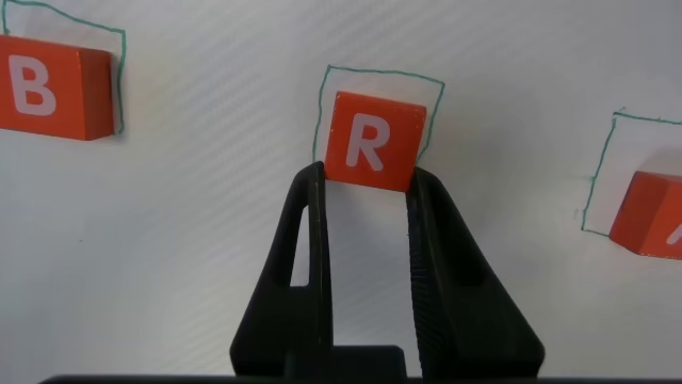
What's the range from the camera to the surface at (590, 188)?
Around 13.3 cm.
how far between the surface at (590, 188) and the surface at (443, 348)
Around 10.5 cm.
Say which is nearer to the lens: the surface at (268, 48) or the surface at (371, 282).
The surface at (268, 48).
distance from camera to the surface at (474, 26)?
Around 11.5 cm.
